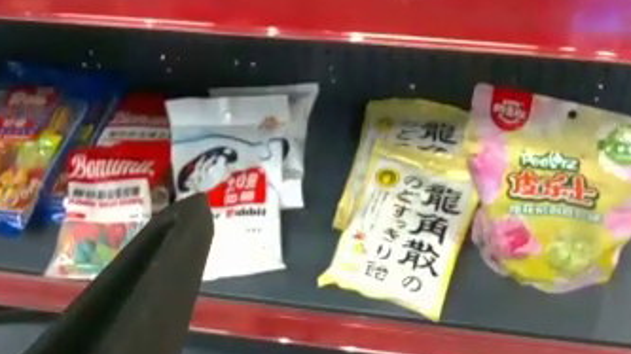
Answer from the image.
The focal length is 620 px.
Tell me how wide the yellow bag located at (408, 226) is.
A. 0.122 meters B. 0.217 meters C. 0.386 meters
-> A.
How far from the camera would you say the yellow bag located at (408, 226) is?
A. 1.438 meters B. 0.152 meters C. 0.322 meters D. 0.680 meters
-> D.
